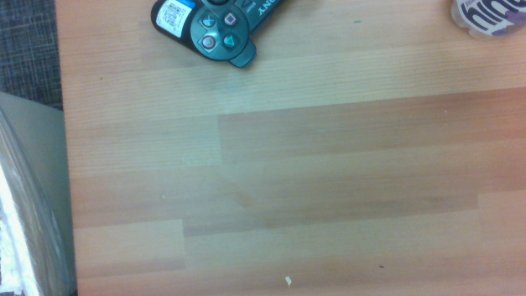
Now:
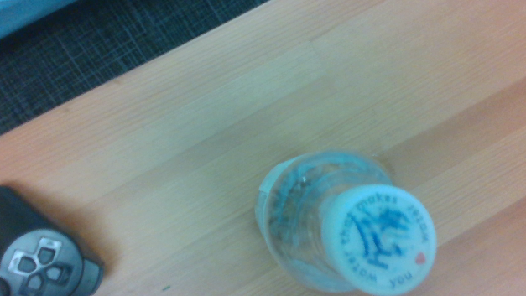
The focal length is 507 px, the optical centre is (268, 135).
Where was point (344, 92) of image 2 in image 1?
out of view
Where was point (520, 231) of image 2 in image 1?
out of view
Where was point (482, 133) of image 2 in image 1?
out of view
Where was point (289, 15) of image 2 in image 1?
out of view
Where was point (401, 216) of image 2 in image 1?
out of view
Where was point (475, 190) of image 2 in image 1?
out of view
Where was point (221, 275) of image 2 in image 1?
[400, 30]
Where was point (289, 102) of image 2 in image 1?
out of view
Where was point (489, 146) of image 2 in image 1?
out of view
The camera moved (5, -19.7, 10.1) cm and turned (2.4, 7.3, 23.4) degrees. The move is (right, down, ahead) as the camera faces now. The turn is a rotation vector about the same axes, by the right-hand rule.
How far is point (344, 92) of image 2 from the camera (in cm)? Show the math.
In image 1: out of view, so can't triangulate
Estimated depth ≈ 37.6 cm
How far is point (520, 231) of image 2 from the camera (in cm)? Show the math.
In image 1: out of view, so can't triangulate
Estimated depth ≈ 37.6 cm
